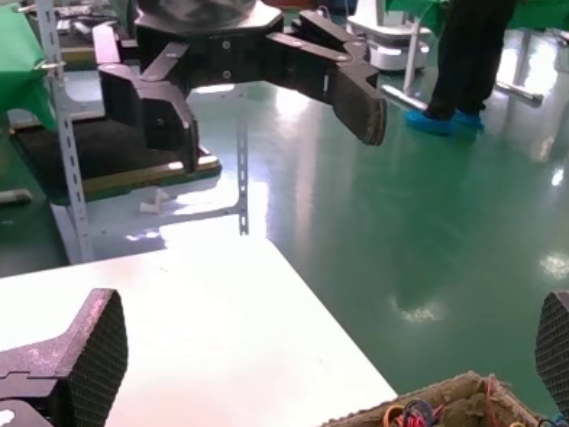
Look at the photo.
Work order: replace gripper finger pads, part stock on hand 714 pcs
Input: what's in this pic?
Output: A wrist-camera view of a workshop with a white tabletop, a black robot gripper overhead, a cardboard box of wires at the bottom edge, metal shelving and a person standing in the background.
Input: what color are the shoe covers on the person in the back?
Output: bright blue
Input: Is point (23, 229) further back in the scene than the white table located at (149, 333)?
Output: yes
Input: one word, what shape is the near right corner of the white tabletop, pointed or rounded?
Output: Pointed
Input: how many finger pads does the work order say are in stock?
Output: The work order lists 714 pcs on hand.
